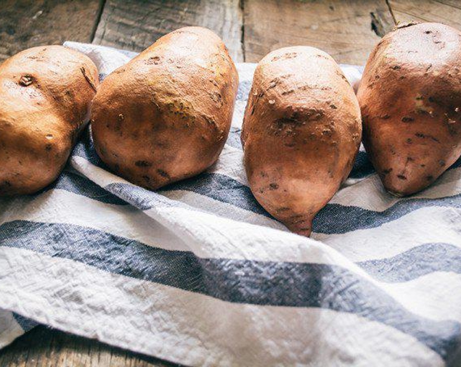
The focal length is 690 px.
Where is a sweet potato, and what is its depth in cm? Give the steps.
Position in the image: (299, 133)
Edge pixels: (292, 230), (305, 47)
Size in the image = sqrt((305 - 292)**2 + (230 - 47)**2) = 183 px
Actual size ~ 12.0 cm
Distance = focal length * actual size / size in the image = 690 * 12.0 / 183 = 45.2 cm
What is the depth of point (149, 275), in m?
0.44
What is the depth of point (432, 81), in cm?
46.0
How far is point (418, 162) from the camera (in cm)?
46.7
